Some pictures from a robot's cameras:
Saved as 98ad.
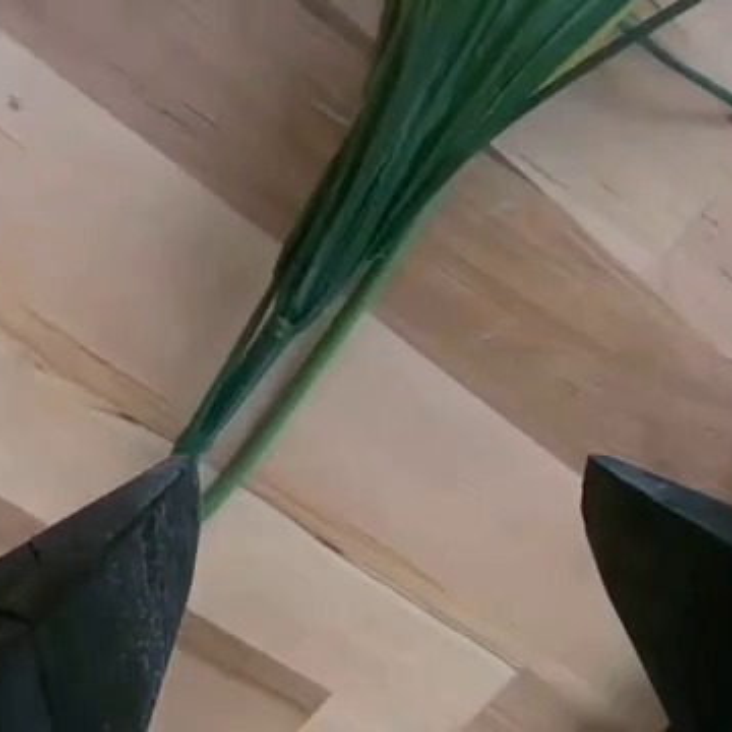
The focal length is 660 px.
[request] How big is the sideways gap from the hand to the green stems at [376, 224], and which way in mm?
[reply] 3 mm to the left
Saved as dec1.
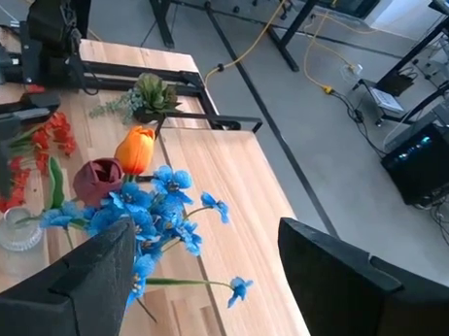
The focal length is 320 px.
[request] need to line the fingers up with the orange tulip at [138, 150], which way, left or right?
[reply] left
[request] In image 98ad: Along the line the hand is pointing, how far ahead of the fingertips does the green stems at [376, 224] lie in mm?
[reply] 51 mm
